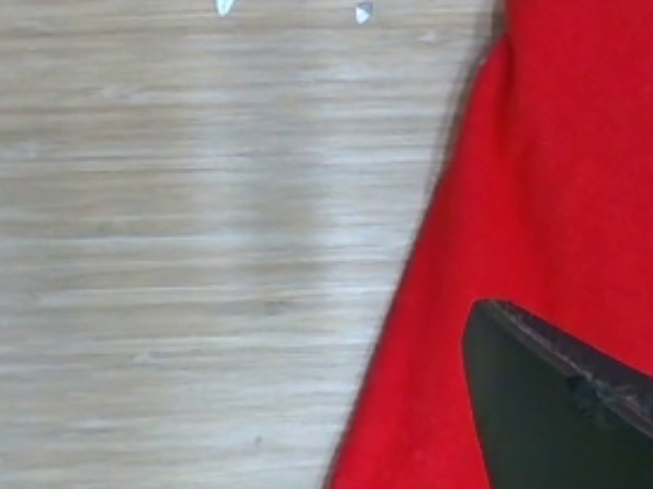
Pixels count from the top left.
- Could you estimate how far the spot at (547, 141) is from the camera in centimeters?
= 32.6
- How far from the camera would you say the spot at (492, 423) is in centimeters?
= 14.1
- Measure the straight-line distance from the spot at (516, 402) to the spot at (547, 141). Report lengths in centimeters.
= 20.9
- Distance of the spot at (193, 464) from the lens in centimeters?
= 32.1
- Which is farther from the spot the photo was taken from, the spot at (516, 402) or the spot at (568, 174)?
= spot at (568, 174)
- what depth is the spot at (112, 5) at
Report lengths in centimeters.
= 30.5
